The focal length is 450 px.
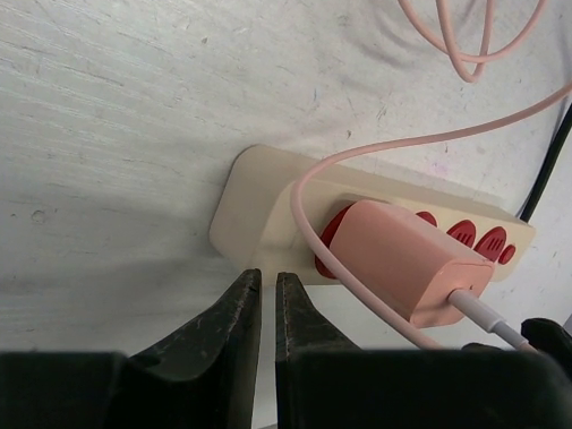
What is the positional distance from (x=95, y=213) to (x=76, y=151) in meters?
0.02

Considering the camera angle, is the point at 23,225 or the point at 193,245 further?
the point at 193,245

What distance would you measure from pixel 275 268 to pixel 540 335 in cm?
9.7

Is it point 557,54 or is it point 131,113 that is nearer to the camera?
point 131,113

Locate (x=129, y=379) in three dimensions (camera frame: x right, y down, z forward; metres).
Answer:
(-0.012, 0.013, 0.033)

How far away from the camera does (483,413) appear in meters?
0.03

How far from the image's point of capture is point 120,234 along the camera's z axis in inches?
6.03

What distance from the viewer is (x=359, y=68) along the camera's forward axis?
7.19 inches

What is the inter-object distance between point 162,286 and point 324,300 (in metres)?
0.10

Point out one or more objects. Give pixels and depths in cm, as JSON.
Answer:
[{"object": "strip", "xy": [261, 194], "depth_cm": 15.4}, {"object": "plug", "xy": [401, 263], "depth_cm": 14.3}]

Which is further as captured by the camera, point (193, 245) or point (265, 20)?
point (193, 245)

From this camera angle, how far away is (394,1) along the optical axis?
177 mm

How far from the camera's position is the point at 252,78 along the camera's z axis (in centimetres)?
15.5

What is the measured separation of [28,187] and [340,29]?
119 mm

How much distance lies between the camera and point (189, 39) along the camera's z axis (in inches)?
5.36

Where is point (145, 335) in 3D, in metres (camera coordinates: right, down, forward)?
(-0.058, 0.050, 0.181)

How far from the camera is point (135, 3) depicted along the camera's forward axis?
0.12 meters

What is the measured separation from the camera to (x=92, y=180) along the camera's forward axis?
0.14 meters
